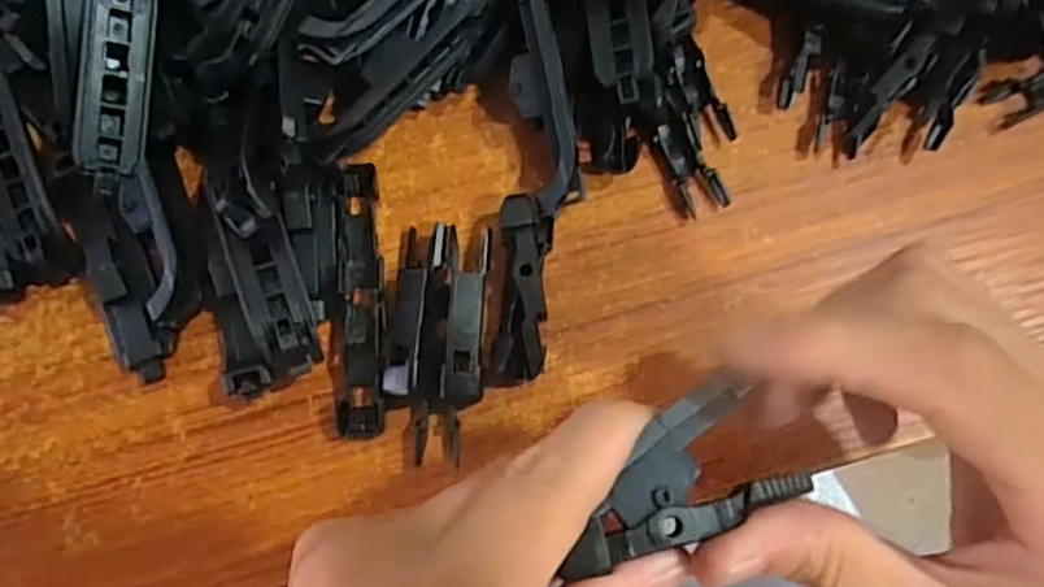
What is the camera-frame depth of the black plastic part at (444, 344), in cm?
23.5
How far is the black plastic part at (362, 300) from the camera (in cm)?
23.9
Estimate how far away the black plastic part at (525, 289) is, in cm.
23.7
